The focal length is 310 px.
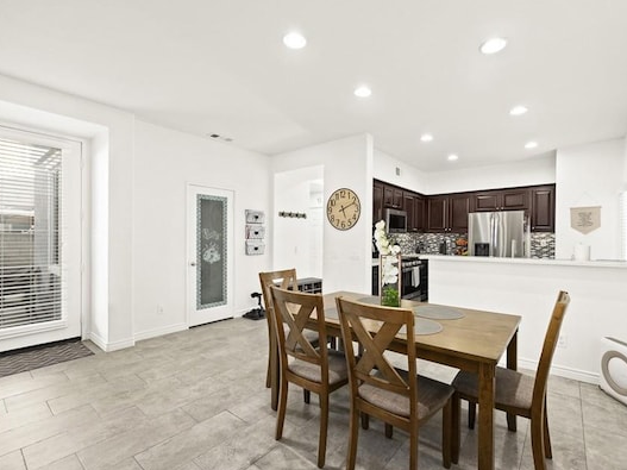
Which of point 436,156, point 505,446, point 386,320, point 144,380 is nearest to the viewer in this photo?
point 386,320

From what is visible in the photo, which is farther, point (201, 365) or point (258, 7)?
point (201, 365)

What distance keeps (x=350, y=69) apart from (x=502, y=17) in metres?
1.15

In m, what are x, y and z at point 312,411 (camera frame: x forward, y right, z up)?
(2.37, 0.00, -1.32)

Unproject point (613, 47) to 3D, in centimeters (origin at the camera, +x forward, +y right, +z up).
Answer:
(217, 223, 140)

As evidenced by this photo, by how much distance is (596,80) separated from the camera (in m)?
2.64

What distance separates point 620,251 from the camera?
4186 mm

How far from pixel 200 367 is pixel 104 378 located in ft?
2.63

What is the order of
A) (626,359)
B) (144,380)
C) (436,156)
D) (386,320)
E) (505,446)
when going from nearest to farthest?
(386,320) → (505,446) → (626,359) → (144,380) → (436,156)

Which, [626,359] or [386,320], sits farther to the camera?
[626,359]

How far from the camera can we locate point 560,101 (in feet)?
10.1

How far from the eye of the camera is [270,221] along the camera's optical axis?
18.3 feet

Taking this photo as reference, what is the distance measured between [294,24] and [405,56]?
906 mm

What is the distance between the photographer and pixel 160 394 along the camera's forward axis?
8.79 feet

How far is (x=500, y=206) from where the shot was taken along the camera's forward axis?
569cm

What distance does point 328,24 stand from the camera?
2087 mm

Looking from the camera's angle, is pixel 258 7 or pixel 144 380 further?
pixel 144 380

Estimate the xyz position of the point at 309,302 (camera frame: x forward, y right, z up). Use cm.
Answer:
(183, -1, -39)

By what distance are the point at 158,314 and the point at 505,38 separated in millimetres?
4686

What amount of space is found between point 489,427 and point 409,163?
16.8 feet

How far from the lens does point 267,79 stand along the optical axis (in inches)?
113

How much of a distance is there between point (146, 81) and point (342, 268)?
10.0 feet

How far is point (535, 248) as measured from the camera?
5465mm
